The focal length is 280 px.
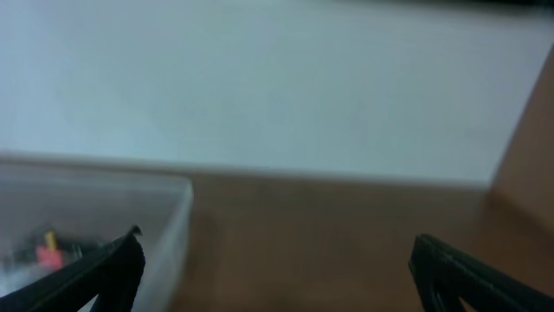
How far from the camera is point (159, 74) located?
1.787 ft

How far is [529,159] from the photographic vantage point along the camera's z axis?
58.6 centimetres

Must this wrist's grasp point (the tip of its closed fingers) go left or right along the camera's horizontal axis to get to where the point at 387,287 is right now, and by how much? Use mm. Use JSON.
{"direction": "right", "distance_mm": 144}

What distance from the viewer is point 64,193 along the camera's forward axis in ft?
1.618

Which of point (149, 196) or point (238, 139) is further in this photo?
point (238, 139)

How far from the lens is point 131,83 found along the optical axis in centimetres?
54.9

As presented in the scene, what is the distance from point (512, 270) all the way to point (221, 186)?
1.606ft

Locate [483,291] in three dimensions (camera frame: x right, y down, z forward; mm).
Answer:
(47, 31, 63)

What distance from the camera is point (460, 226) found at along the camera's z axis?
495mm

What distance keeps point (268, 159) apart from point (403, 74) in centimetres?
33.5

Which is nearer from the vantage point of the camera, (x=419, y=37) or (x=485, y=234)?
(x=485, y=234)

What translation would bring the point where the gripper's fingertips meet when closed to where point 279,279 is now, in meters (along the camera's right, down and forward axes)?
(0.006, 0.123, 0.260)

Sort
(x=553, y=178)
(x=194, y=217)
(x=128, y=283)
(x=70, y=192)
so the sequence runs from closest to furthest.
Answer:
(x=128, y=283) < (x=194, y=217) < (x=70, y=192) < (x=553, y=178)

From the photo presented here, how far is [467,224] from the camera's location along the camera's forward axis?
0.503m

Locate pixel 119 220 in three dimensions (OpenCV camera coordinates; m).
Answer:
(-0.243, 0.103, 0.436)

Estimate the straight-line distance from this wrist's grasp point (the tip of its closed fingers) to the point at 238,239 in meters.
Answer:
0.342

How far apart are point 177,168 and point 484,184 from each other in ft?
2.381

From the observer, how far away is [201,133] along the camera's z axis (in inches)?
23.66

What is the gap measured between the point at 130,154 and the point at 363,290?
0.529 m

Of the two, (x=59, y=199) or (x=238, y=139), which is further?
(x=238, y=139)

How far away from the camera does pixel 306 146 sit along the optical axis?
62.8 cm

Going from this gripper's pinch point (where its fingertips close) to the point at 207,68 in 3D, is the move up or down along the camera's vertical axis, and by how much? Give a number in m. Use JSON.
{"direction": "up", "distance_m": 0.203}

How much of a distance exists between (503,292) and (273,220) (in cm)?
42.2

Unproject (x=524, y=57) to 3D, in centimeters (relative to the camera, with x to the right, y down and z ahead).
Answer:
(50.5, -19.6, 56.3)

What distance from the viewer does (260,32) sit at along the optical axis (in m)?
0.523

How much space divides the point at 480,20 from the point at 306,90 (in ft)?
1.166

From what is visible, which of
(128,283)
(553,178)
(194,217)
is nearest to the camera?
(128,283)
